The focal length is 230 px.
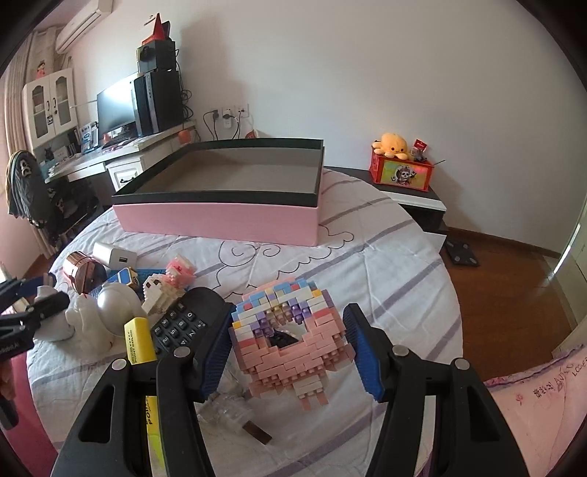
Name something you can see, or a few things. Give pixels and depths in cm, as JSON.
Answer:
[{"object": "computer desk", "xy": [121, 154], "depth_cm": 81.8}, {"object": "bed", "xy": [385, 257], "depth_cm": 21.5}, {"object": "pink brick donut", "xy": [290, 336], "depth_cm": 14.7}, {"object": "plush toy", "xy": [394, 145], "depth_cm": 94.2}]

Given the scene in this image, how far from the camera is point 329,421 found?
0.346ft

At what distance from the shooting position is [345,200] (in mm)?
302

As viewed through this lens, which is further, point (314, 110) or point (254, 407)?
point (314, 110)

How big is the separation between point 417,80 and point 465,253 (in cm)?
116.3

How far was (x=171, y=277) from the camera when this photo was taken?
0.496 feet

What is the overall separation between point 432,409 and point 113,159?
139.7cm

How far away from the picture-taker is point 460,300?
0.981 m

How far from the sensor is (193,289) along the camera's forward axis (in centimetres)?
16.4

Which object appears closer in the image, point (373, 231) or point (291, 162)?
point (373, 231)

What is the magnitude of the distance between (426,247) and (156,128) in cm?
128.3

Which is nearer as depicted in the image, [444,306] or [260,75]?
[444,306]

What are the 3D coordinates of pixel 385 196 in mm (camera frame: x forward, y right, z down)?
(317, 146, -83)

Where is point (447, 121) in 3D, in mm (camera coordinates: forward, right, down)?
(921, 926, -763)

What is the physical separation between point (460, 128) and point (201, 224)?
1.497 meters

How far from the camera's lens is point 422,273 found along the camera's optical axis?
0.638 ft

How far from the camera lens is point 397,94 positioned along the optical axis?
3.000 ft

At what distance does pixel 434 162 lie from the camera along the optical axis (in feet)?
3.630
